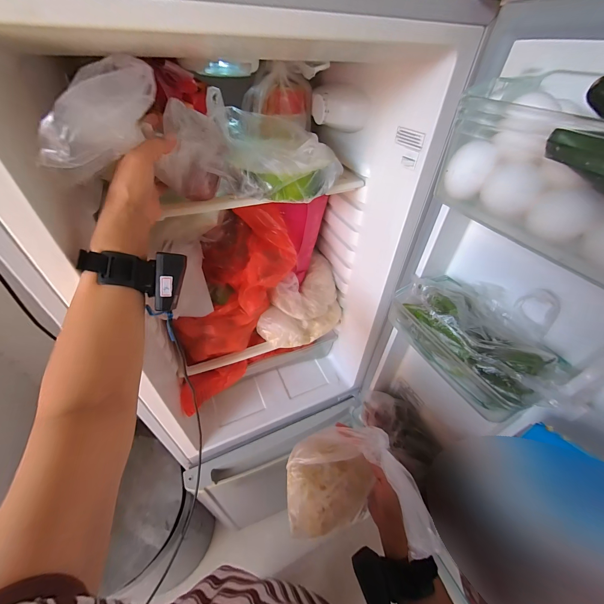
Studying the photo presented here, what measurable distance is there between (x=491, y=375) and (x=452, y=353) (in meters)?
0.041

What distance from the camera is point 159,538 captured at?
0.746 m

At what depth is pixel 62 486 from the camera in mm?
191

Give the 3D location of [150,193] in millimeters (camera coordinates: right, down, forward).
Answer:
(-176, -126, 317)

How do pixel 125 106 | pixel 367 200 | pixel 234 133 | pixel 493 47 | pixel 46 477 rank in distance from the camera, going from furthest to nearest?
pixel 367 200 > pixel 234 133 > pixel 493 47 > pixel 125 106 > pixel 46 477

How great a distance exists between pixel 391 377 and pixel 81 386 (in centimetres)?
56.8

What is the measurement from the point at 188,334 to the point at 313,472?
36.6 centimetres

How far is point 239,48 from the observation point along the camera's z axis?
0.348 meters

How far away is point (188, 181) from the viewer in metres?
0.379

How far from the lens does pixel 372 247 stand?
54.0 centimetres

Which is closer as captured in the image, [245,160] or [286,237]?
[245,160]

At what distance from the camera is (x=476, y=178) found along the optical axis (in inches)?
9.69

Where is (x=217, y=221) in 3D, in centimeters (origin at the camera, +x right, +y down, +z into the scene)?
(-15.9, -15.1, 51.2)

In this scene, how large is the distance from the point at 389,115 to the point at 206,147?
275 mm

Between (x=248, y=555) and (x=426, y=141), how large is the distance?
138.9 centimetres

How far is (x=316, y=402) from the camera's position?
78.3cm

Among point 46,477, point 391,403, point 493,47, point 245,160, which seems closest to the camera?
point 46,477

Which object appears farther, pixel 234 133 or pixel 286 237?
pixel 286 237

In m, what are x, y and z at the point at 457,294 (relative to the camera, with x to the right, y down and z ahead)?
(0.199, -0.009, 0.350)

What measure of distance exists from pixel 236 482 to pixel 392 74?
53.51 inches

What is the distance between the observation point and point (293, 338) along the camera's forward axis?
2.176 ft

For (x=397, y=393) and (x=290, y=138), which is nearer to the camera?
(x=290, y=138)

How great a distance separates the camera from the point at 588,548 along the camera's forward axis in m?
0.286
